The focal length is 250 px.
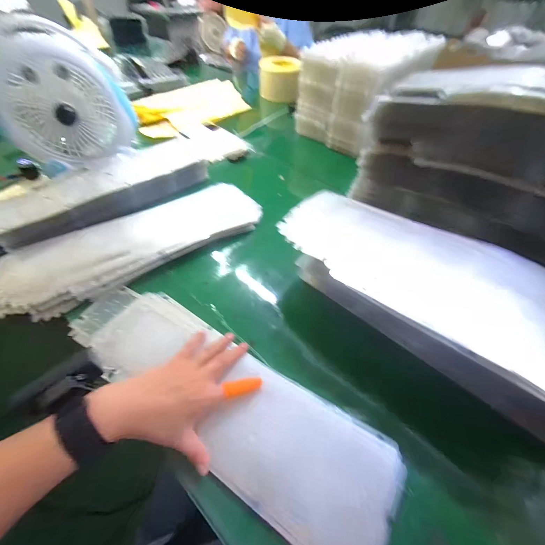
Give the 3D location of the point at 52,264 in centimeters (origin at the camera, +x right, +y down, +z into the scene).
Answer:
(-37.9, -1.3, 42.8)

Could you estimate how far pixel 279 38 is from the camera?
3.663 feet

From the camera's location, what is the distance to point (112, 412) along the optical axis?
0.814 ft

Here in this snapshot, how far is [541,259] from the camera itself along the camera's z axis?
1.162 ft

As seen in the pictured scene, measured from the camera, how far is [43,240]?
464mm

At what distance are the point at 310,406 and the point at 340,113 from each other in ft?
2.323

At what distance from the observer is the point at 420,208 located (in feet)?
1.376

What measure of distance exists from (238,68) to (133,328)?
1.439 m

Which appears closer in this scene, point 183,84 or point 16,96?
point 16,96

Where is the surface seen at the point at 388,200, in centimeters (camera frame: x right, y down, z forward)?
(20.9, -13.0, 44.6)

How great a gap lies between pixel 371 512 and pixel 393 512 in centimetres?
2.5

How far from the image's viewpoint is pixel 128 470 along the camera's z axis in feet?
1.278

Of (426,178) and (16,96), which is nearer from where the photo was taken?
(426,178)

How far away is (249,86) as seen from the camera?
4.709 ft

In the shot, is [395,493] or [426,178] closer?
[395,493]

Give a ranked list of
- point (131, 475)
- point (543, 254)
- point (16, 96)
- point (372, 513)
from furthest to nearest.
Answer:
point (16, 96)
point (131, 475)
point (543, 254)
point (372, 513)

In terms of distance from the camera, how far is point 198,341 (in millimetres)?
358

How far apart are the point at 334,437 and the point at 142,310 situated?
0.324 m

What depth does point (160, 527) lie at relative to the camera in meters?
0.385

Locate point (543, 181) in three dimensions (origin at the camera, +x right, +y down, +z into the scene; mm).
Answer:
(320, -107, 294)

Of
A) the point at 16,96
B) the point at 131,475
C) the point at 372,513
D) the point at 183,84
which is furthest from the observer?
the point at 183,84

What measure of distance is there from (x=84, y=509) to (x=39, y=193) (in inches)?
21.89

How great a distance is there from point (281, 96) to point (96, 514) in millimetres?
1283
